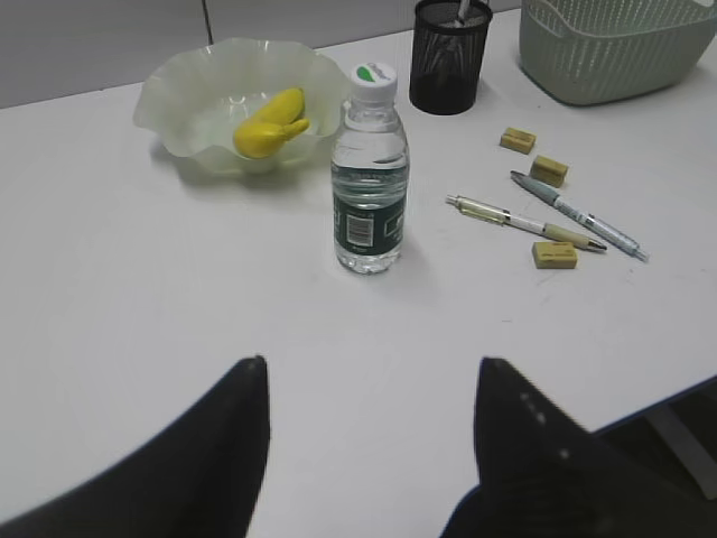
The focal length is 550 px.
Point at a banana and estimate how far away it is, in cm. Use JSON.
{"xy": [258, 139], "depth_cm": 47.5}
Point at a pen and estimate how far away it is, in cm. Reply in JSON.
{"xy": [472, 207], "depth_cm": 51.3}
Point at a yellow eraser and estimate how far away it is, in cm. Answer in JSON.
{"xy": [549, 254], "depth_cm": 46.8}
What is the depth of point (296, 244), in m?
0.488
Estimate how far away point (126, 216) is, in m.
0.511
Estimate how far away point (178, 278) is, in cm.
46.1
